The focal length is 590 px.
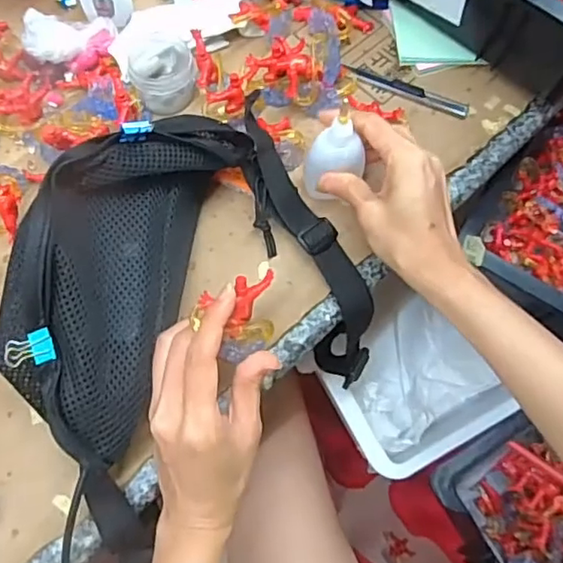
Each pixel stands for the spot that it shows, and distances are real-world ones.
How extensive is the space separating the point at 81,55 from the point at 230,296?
27.8 cm

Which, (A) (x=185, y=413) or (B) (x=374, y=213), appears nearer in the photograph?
(A) (x=185, y=413)

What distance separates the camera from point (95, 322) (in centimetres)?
34.8

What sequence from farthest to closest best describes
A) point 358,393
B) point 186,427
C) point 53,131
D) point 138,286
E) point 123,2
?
point 358,393 > point 123,2 > point 53,131 > point 138,286 > point 186,427

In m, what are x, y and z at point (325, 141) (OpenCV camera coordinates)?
(0.030, -0.100, 0.415)

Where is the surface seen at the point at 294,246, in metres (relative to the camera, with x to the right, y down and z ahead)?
(0.008, -0.028, 0.446)

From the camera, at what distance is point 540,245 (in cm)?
59.1

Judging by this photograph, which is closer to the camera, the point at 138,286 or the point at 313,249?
the point at 138,286

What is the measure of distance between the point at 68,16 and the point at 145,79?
134 millimetres

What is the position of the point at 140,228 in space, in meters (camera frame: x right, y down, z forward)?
(-0.094, -0.036, 0.382)

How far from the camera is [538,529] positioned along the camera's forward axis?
600mm

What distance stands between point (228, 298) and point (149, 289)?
61 millimetres

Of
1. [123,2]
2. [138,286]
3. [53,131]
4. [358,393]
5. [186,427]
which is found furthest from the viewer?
[358,393]

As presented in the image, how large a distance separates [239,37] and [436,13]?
172mm

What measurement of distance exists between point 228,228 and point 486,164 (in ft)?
0.74

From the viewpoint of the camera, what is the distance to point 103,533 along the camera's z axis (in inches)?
15.34

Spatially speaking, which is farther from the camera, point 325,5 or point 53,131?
point 325,5

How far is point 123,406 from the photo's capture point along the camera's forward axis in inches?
14.04

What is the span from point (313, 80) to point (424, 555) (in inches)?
35.32

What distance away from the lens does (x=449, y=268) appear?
38.3 cm

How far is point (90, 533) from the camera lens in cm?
39.1

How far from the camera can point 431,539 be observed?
42.71 inches

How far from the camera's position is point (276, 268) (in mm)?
446
